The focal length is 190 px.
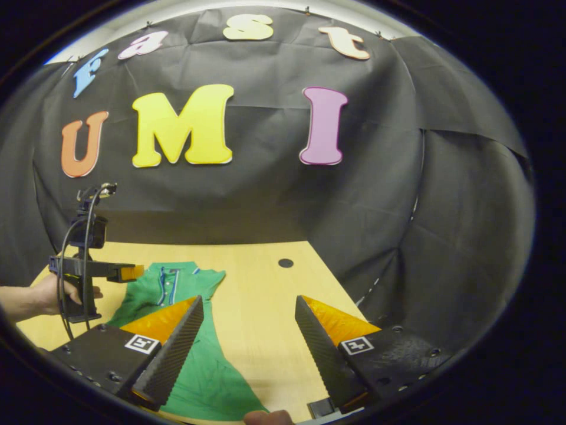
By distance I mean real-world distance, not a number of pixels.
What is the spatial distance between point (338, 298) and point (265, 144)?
1.834 ft

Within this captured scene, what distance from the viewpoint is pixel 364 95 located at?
535 millimetres

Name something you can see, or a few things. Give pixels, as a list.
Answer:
- shirt (203, 366)

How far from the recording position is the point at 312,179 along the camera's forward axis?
2.072ft

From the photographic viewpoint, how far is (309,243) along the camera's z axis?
2.556ft

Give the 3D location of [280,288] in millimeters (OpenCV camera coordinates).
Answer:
(1, 246, 501)

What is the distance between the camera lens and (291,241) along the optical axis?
0.777 meters

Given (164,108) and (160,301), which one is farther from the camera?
(164,108)

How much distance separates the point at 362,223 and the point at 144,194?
32.13 inches

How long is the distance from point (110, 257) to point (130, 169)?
0.384 m

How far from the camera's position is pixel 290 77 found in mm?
488

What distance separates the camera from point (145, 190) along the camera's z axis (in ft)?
1.663

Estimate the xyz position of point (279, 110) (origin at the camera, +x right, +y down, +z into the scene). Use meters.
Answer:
(0.004, -0.364, 0.518)

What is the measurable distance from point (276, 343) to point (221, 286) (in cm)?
24.7

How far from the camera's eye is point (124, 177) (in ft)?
1.534

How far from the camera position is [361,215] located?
694 millimetres

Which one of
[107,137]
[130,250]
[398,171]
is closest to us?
[107,137]

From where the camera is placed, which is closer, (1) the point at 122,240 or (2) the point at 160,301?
(2) the point at 160,301
